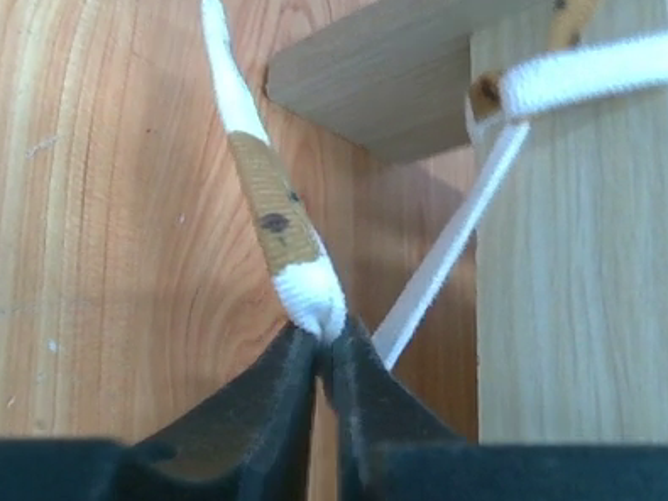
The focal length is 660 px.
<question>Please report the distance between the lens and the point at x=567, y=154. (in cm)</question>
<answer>It's about 14.2 cm away.</answer>
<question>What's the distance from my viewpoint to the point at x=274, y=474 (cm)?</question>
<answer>Close to 8.1 cm.</answer>
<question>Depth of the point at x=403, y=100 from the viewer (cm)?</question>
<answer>Looks like 20.9 cm.</answer>
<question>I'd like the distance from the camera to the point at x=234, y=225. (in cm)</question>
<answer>About 19.7 cm.</answer>
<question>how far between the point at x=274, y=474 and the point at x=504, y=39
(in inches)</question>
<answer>Somewhere around 4.9 in.</answer>
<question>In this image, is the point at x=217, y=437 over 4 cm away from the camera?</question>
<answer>Yep.</answer>
